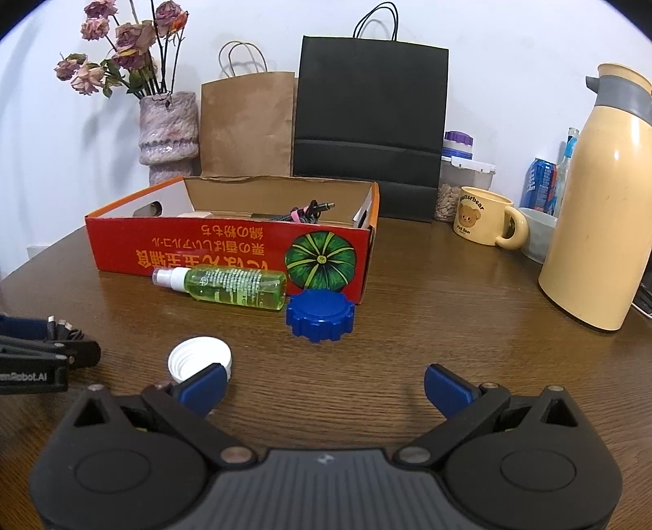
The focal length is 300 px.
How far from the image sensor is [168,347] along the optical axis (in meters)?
0.204

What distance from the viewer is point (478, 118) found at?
1.643 ft

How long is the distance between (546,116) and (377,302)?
63.5 centimetres

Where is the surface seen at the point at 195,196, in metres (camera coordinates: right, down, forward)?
(-0.228, -0.170, 0.471)

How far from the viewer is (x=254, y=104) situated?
1.592ft

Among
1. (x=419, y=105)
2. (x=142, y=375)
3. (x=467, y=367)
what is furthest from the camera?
(x=419, y=105)

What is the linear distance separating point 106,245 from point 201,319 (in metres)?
0.171

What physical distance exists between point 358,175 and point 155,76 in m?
0.474

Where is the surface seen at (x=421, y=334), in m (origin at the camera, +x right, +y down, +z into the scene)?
(0.077, 0.032, 0.238)

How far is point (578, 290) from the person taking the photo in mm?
252

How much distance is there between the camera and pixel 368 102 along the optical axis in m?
0.427

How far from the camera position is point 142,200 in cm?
36.3

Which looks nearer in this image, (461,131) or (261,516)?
(261,516)

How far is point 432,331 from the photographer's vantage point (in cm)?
24.0

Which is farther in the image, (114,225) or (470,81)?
(470,81)

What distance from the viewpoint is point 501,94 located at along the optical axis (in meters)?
0.461

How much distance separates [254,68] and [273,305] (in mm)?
557

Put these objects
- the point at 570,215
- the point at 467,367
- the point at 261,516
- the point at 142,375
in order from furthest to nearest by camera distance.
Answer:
the point at 570,215 → the point at 467,367 → the point at 142,375 → the point at 261,516

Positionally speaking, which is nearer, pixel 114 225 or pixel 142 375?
pixel 142 375

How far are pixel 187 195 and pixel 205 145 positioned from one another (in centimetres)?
15.8

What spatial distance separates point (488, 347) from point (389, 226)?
11.50 inches

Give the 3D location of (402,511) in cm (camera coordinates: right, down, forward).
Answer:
(1.3, 3.6, 4.0)

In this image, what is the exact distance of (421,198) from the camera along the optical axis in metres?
0.494
